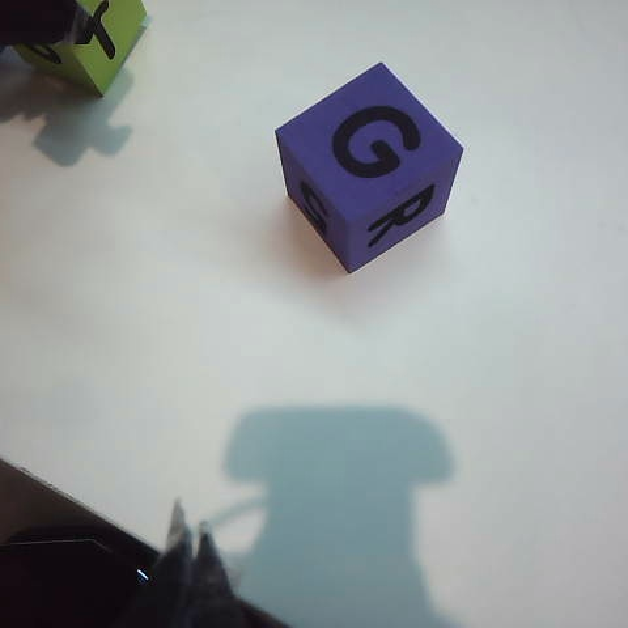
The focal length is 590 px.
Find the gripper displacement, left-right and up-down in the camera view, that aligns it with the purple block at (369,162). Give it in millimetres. 50 to the right, then 14 up
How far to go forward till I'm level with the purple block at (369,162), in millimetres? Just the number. 154
